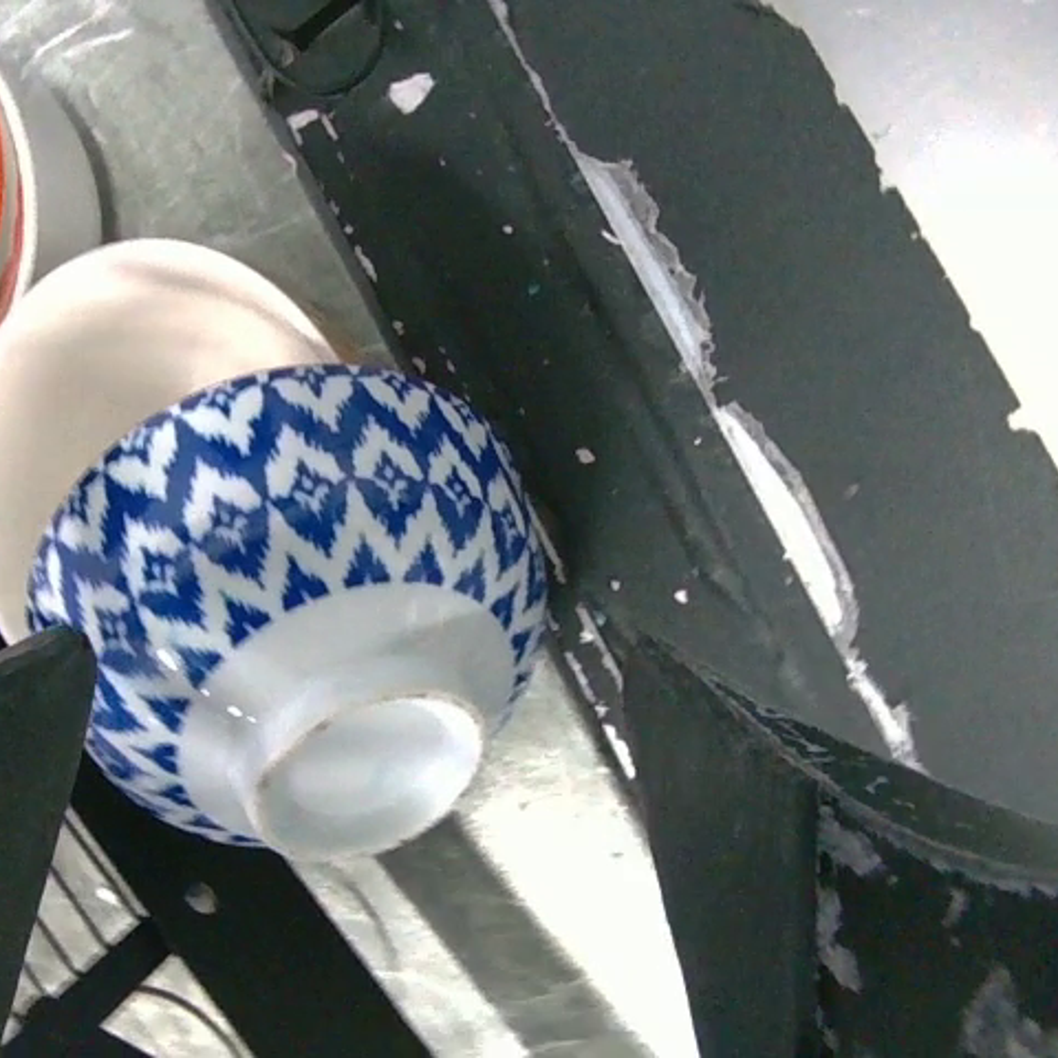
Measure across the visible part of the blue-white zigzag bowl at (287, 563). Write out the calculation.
True size ≈ 9.5 cm
Edges: (202, 394), (405, 839)
Size in pixels = √((405 − 202)² + (839 − 394)²) = 489 px
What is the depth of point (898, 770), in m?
0.092
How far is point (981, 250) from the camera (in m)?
0.194
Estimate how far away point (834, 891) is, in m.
0.078
